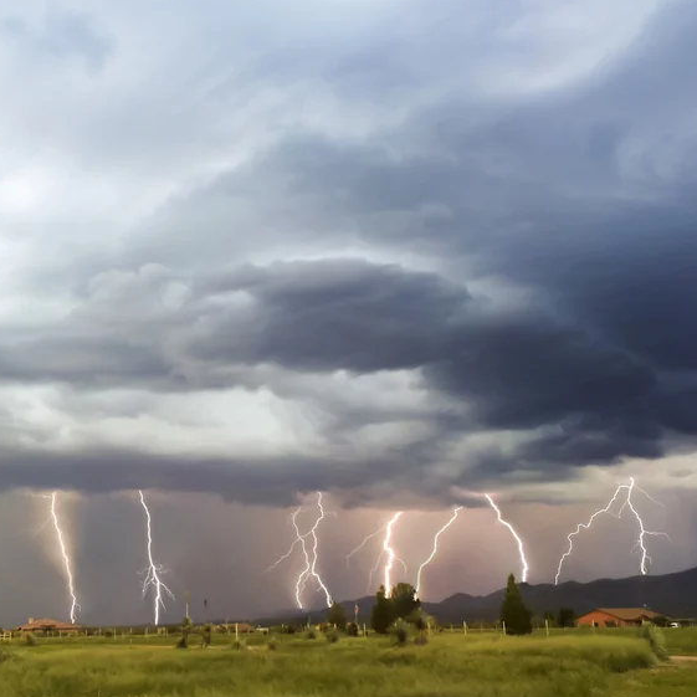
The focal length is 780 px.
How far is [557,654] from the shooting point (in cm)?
4646

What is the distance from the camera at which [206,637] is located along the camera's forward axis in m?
76.9

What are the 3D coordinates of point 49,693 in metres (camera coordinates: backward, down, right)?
(-33.49, 14.87, -12.87)

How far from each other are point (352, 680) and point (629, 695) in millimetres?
11581

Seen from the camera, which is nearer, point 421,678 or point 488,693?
point 488,693

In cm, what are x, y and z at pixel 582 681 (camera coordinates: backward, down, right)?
(-3539, 1511, 1058)

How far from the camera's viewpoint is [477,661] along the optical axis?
41815 millimetres

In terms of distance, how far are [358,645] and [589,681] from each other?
30.9 m

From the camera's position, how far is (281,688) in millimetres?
31594

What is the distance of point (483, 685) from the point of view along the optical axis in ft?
102

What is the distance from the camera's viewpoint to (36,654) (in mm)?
61459

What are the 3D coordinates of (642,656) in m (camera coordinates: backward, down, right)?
(-49.11, 19.40, 18.50)

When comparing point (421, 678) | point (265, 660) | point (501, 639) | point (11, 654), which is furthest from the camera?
point (501, 639)

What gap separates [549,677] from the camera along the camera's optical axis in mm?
35608

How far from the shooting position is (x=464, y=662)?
4125 centimetres

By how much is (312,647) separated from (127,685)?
31.2 meters

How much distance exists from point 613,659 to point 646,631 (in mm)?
19946

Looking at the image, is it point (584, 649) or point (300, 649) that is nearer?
point (584, 649)

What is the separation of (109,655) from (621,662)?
108 ft

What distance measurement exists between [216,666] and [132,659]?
23.8ft

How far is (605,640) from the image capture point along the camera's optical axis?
5786cm

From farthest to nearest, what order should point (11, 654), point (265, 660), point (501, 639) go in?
point (501, 639) > point (11, 654) > point (265, 660)

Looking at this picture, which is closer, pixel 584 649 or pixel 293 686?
pixel 293 686
